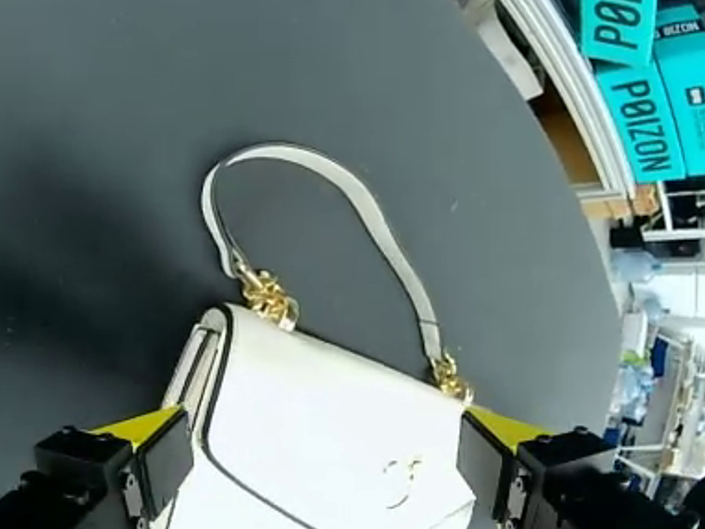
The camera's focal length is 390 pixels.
- nearer the camera, the spot at (615, 163) or the spot at (294, 507): The spot at (294, 507)
- nearer the camera, the spot at (275, 423) or the spot at (429, 286): The spot at (275, 423)
- nearer the camera, the spot at (521, 364) or the spot at (397, 316): The spot at (397, 316)
- range to the spot at (203, 375): 134 millimeters
- measured distance the spot at (275, 423) to the spot at (203, 375): 33 millimeters
